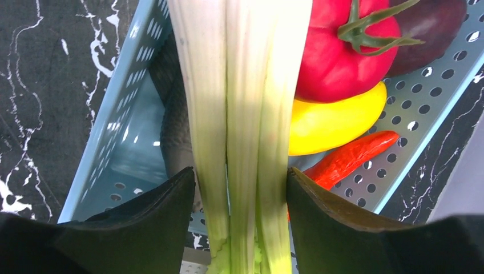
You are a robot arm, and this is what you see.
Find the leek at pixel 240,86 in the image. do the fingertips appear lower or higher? lower
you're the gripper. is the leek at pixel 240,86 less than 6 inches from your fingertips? yes
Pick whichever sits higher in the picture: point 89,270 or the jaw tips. the jaw tips
